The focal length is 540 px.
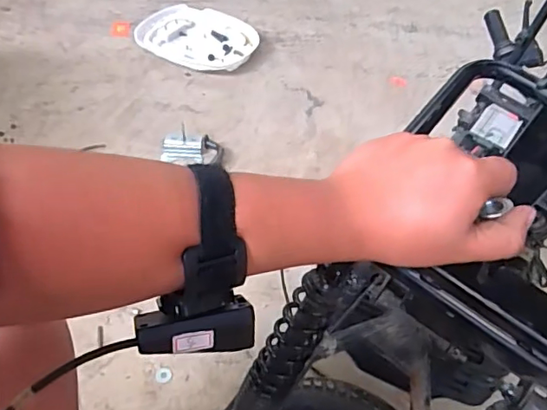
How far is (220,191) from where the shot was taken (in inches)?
11.78

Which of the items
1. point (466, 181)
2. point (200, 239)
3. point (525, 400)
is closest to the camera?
point (200, 239)

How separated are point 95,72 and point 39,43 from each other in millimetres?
240

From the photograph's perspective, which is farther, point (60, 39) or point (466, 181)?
point (60, 39)

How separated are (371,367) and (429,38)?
111.7cm

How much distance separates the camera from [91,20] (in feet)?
5.49

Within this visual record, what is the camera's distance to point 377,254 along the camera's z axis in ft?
1.13

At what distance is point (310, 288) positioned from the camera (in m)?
0.49

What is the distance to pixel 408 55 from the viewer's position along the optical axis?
5.408 feet

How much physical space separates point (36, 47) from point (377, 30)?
1.04 meters

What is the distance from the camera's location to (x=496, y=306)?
35.3 cm

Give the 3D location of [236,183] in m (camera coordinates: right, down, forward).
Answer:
(-0.021, -0.012, 0.306)

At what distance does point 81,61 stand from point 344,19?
83.2 centimetres

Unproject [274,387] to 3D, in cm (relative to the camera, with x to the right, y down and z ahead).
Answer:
(0.1, 18.9, 56.4)

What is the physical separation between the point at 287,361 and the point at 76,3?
156.8 centimetres

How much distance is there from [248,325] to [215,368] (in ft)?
2.31

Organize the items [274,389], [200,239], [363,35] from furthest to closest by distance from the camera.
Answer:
[363,35] > [274,389] > [200,239]

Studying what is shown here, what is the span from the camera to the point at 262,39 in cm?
166.9

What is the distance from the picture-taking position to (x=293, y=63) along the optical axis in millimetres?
1592

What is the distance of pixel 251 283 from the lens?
1.07m

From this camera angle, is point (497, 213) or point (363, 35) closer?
point (497, 213)

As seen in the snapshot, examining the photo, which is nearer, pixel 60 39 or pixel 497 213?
pixel 497 213

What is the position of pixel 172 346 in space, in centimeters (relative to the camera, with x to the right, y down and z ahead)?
(-5.9, 8.2, 31.6)
